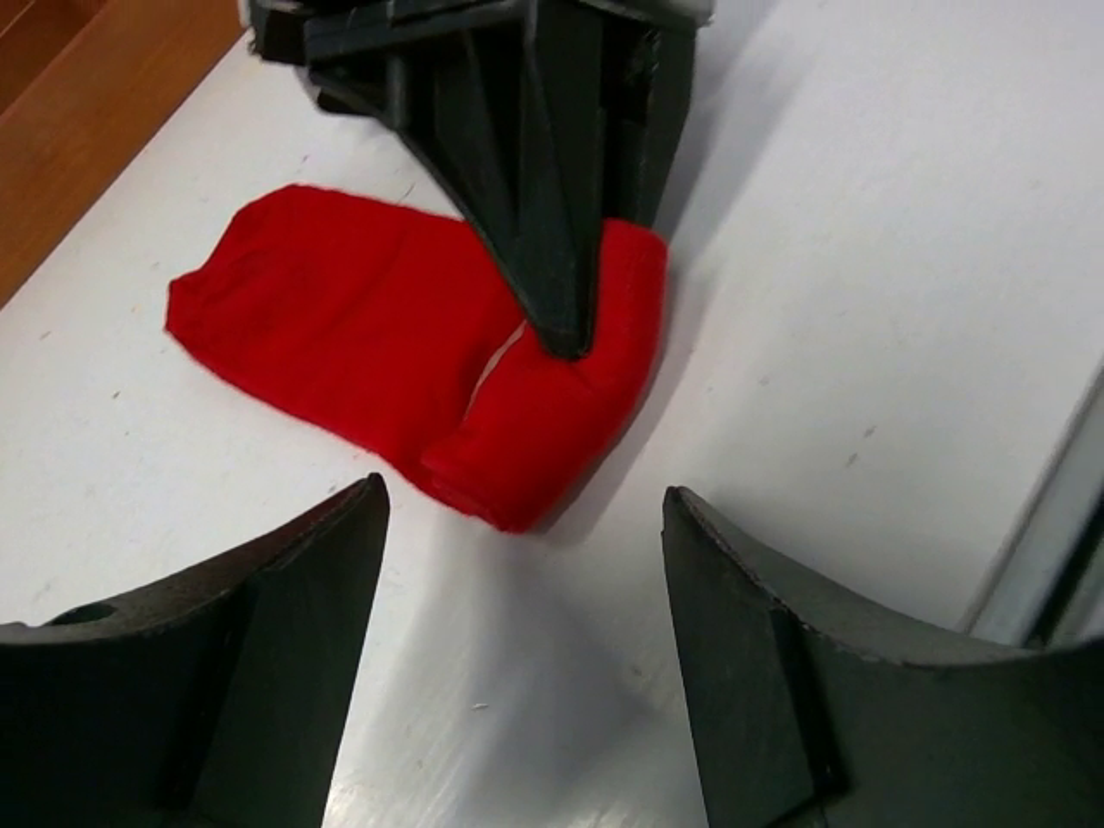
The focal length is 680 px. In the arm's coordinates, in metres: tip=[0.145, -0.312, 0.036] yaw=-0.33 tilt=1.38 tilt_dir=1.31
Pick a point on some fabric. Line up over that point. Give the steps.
Fabric: pixel (354, 311)
Going straight down, the gripper lands at: (565, 538)
Gap right in the picture: about -0.074 m
Gap up in the picture: about 0.084 m
Picture right, in the arm's axes = (cos(yaw), sin(yaw)) = (cos(-0.33), sin(-0.33)) = (0.946, -0.324)
Picture up, in the arm's axes = (-sin(yaw), cos(yaw)) = (0.324, 0.946)
Move = gap right * picture right + gap up * picture up = -0.074 * (0.946, -0.324) + 0.084 * (0.324, 0.946) = (-0.043, 0.103) m
Goal = tip + move = (0.145, -0.312) + (-0.043, 0.103) = (0.102, -0.209) m
Length of the move = sqrt((-0.043)^2 + 0.103^2) = 0.112 m
Lined up to begin with (within 0.02 m)? 0.112 >= 0.02, so no
